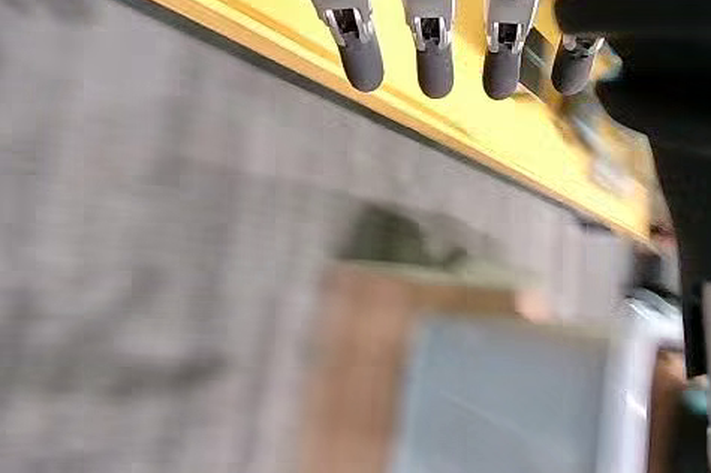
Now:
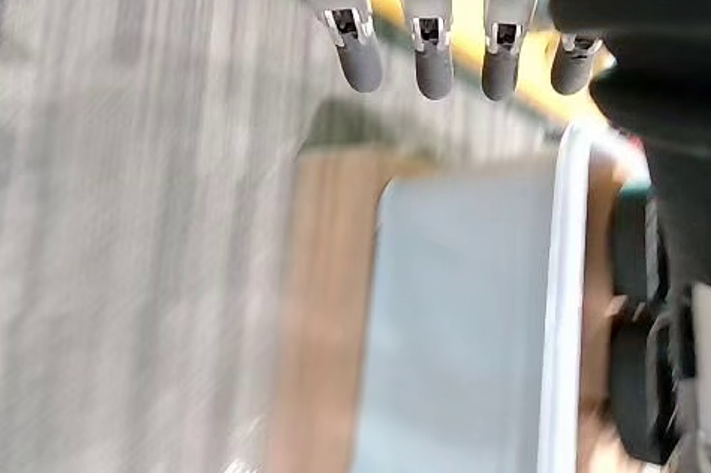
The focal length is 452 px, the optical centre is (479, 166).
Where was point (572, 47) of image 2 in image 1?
on the gripper
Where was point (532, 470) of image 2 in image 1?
out of view
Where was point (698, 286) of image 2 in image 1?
on the gripper
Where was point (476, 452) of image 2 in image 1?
out of view
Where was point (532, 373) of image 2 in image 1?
out of view
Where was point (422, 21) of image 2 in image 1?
on the gripper
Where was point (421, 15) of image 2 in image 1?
on the gripper
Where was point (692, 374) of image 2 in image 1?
on the gripper
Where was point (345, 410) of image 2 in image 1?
out of view
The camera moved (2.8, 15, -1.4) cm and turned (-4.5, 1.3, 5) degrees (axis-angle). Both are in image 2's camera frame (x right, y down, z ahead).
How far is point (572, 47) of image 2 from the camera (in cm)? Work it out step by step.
Same point in image 1: it moves with the camera, so can't triangulate
Depth ~ 14.2 cm
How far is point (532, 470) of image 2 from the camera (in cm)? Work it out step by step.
Same point in image 1: out of view, so can't triangulate
Depth ~ 43.9 cm
